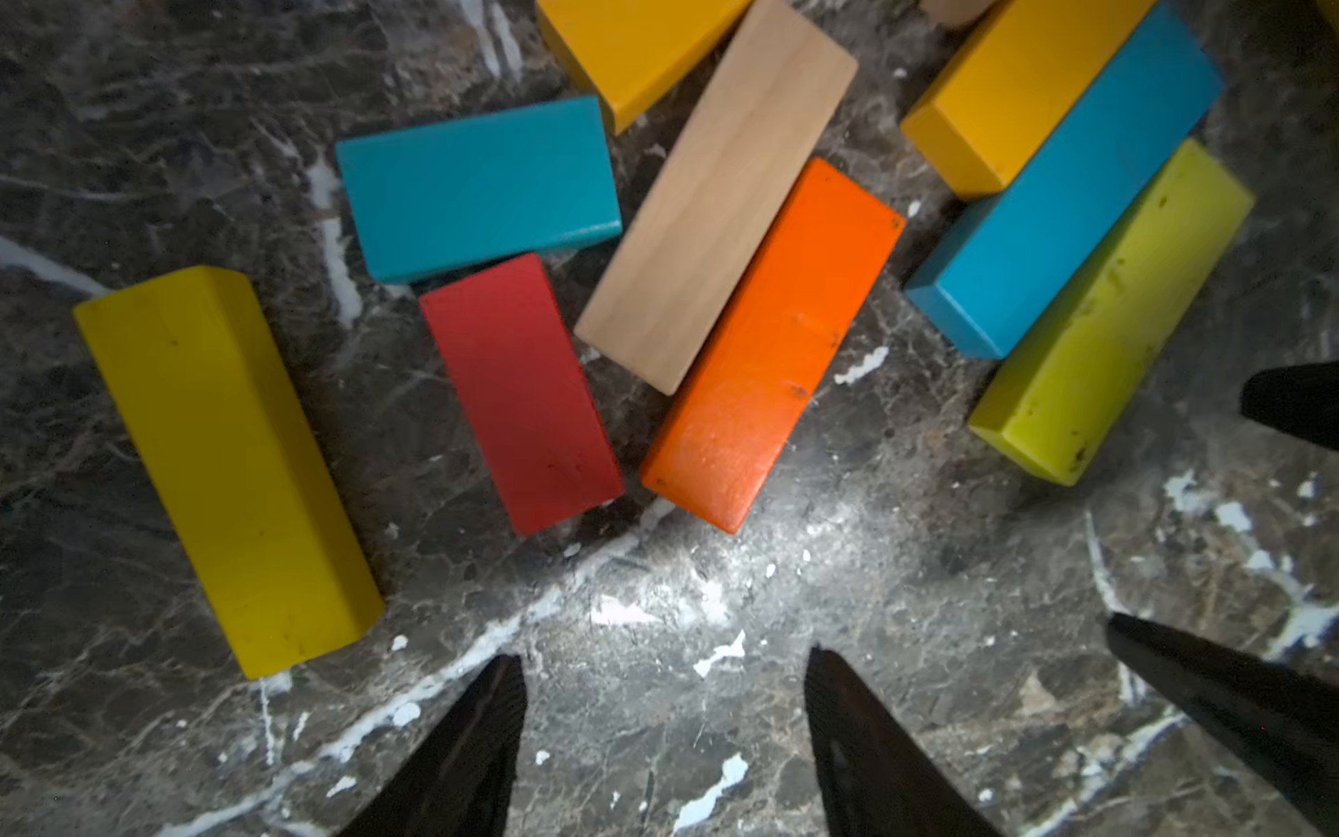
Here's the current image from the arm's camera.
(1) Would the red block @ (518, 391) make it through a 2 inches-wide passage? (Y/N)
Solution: Y
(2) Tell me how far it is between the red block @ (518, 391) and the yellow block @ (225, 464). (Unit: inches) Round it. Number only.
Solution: 3
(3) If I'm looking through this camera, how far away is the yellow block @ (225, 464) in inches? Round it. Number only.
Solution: 4
